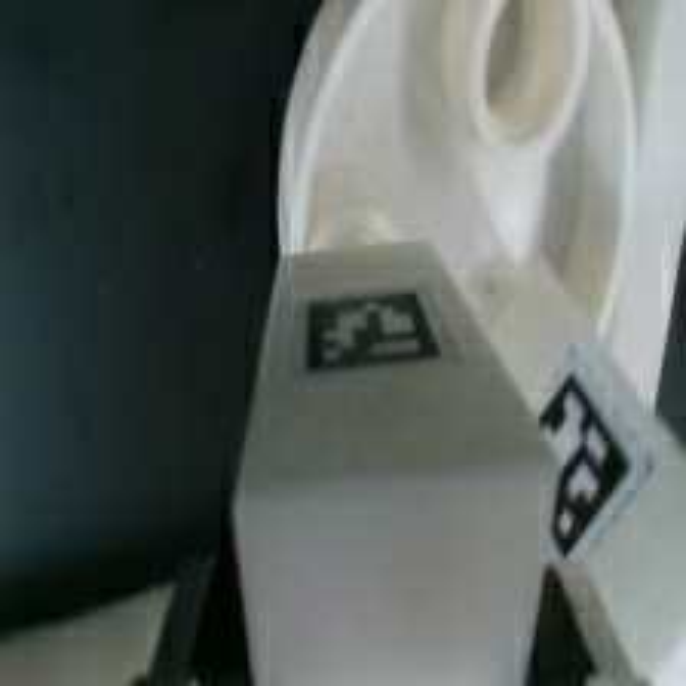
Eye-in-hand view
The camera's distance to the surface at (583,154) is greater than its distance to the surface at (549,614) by 7.4 cm.
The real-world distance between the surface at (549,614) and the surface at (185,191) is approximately 11.3 cm.
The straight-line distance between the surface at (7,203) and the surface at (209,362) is 6.0 cm.
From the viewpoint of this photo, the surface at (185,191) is 14.2 cm away.
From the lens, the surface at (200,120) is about 13.8 cm away.
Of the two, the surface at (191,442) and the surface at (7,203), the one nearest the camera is the surface at (7,203).
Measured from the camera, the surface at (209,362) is 15.6 cm away.
